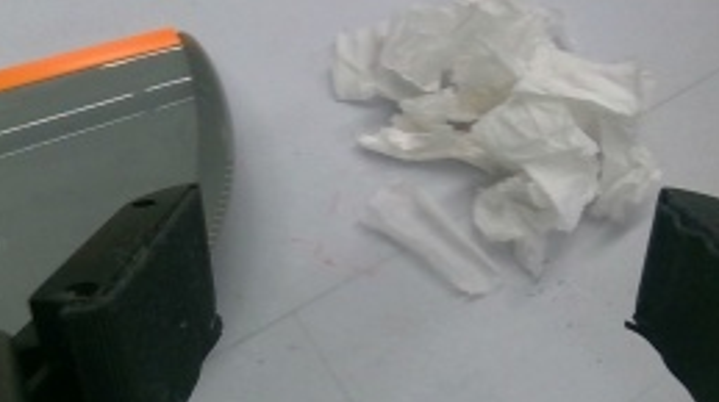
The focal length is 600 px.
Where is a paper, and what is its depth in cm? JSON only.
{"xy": [520, 109], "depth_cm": 21.2}
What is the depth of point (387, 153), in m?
0.239
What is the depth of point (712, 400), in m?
0.090
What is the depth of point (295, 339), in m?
0.202
